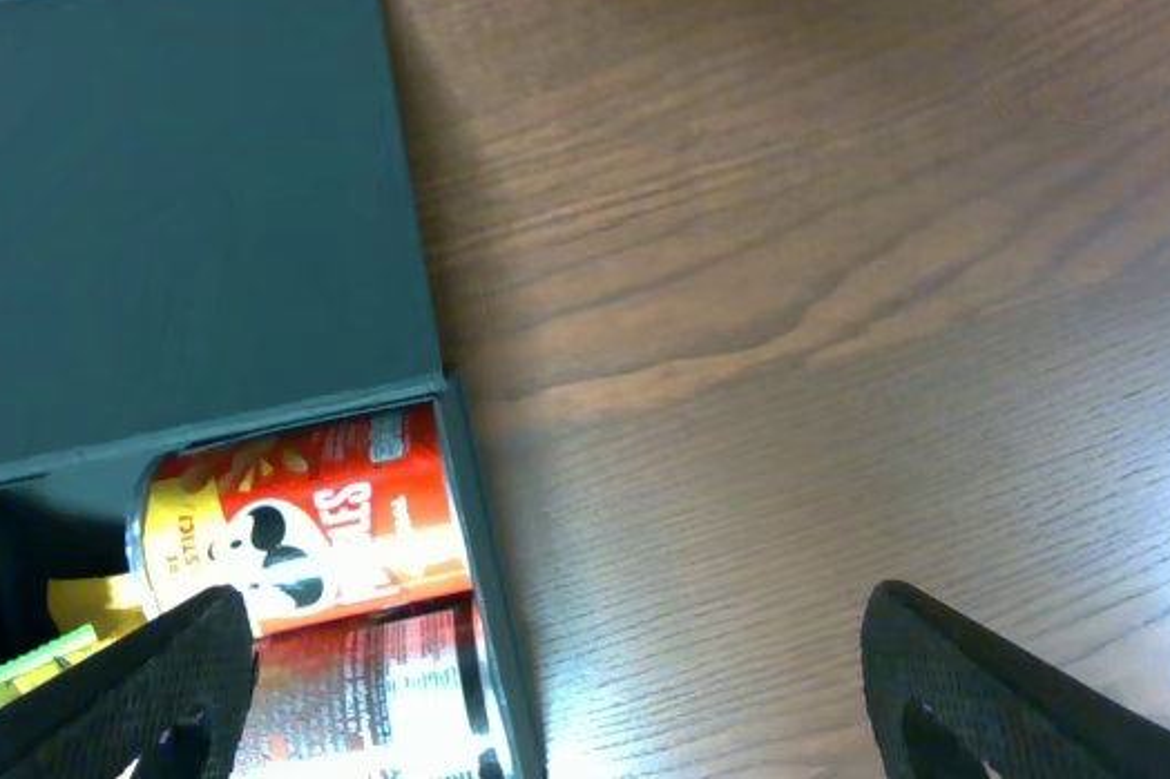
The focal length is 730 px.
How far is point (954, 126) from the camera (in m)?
0.29
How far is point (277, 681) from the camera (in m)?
0.24
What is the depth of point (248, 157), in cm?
23.5
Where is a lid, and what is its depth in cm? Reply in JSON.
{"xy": [132, 273], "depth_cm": 22.2}
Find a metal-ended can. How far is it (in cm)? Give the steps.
Pixel: (295, 514)
Edges: (133, 563), (450, 495)
Apparent size = √((450 − 133)² + (563 − 495)²) = 324 px
True size ≈ 9.8 cm
Depth = focal length × true size ÷ apparent size = 730 × 9.8 ÷ 324 = 22.1 cm
